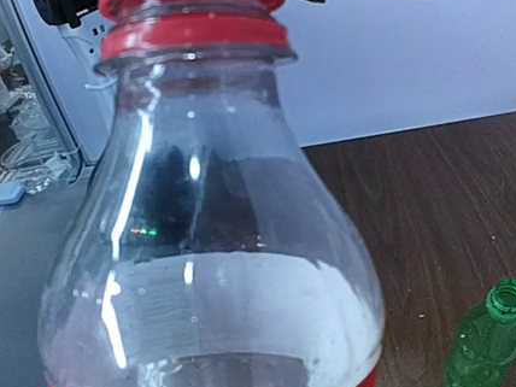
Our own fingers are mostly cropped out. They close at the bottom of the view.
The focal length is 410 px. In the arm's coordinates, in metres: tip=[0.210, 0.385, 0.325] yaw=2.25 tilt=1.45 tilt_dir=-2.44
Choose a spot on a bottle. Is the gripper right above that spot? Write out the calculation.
Bottle: at (493, 332)
Where the gripper would land: (223, 371)
Error right in the picture ≈ 0.162 m
Error up in the picture ≈ 0.078 m
Picture right, in the arm's axes = (cos(yaw), sin(yaw)) = (cos(2.25), sin(2.25)) = (-0.628, 0.778)
Picture up, in the arm's axes = (-sin(yaw), cos(yaw)) = (-0.778, -0.628)
Move = error right * picture right + error up * picture up = 0.162 * (-0.628, 0.778) + 0.078 * (-0.778, -0.628) = (-0.162, 0.077) m
Goal = tip + move = (0.210, 0.385) + (-0.162, 0.077) = (0.048, 0.462) m
Distance to move = sqrt((-0.162)^2 + 0.077^2) = 0.179 m
Lined up (within 0.02 m)? 0.179 >= 0.02, so no
